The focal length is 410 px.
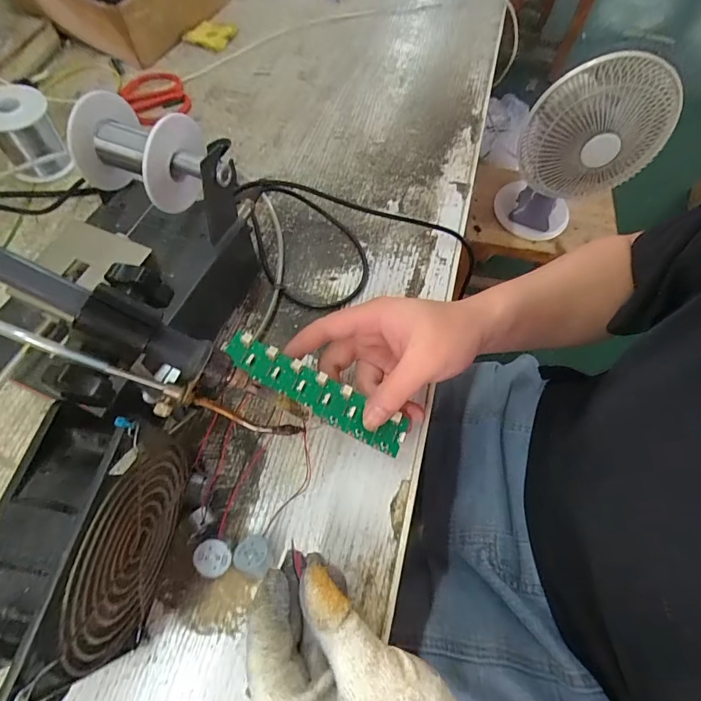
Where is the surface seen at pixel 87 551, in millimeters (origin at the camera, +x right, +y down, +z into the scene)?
(-118, 90, 182)

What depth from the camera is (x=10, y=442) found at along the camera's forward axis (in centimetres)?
31.0

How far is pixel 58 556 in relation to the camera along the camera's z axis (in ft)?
0.566

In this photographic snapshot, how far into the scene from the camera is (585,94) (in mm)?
588

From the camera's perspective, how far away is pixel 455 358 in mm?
276

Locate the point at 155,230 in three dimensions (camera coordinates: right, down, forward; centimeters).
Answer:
(-15.0, -9.2, 31.3)

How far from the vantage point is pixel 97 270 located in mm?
269

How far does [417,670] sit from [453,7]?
0.727 metres

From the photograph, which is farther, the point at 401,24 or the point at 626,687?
the point at 401,24

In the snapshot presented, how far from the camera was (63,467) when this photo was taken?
0.648 ft

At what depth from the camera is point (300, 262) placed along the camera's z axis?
1.275ft

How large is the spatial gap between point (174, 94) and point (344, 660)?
56.4 cm

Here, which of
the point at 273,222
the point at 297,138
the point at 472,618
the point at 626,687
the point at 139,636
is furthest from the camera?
the point at 297,138

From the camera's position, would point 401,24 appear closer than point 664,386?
No

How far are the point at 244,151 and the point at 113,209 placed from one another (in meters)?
0.183

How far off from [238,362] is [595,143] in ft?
1.982

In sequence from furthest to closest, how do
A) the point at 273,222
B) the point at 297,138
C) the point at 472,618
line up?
1. the point at 297,138
2. the point at 273,222
3. the point at 472,618

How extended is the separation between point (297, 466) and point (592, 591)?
250mm

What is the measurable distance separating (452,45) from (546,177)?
0.246m

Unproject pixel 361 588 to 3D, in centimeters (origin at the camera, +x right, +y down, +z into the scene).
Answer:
(0.7, 16.0, 27.3)

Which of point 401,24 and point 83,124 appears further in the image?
point 401,24

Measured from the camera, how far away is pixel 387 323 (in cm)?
28.3

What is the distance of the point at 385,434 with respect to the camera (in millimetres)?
285
